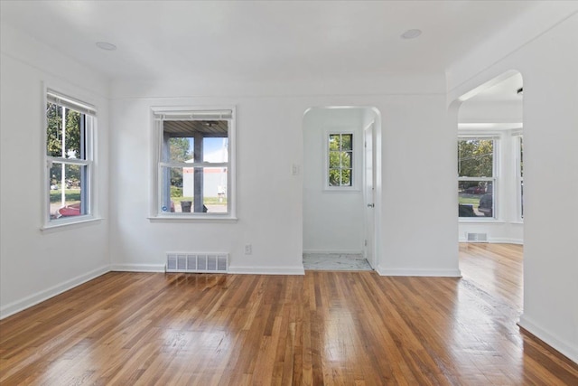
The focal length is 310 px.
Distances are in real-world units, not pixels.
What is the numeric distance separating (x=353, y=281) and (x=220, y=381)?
2.28 m

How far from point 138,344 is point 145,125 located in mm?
2920

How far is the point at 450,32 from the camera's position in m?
2.84

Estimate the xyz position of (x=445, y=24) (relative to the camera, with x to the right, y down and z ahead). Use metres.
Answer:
(1.37, -1.47, 2.71)

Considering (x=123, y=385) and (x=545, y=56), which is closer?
(x=123, y=385)

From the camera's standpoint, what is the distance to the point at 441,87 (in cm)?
395

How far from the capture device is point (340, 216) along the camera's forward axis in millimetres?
5441

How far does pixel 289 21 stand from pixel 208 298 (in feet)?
9.02

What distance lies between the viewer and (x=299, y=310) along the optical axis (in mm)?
2883

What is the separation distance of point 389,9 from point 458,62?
158cm

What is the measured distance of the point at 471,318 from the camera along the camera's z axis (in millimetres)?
2729

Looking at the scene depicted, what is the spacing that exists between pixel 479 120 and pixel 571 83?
390 centimetres

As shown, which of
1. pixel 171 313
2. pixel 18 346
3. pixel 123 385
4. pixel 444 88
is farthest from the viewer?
pixel 444 88

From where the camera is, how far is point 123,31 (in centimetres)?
285

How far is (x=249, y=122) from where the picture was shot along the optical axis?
13.5 ft

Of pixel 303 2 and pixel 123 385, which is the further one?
pixel 303 2

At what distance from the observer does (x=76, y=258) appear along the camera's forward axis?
3621 millimetres

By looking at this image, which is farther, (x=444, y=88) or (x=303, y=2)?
(x=444, y=88)

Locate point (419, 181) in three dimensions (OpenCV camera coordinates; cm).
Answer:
(169, -15, 400)

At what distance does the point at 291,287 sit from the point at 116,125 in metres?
3.15

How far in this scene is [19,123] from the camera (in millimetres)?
2891

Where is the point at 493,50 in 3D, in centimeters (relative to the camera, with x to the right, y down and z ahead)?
(196, -137, 296)

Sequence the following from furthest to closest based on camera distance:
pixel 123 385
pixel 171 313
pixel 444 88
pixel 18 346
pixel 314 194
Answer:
pixel 314 194 > pixel 444 88 > pixel 171 313 > pixel 18 346 > pixel 123 385
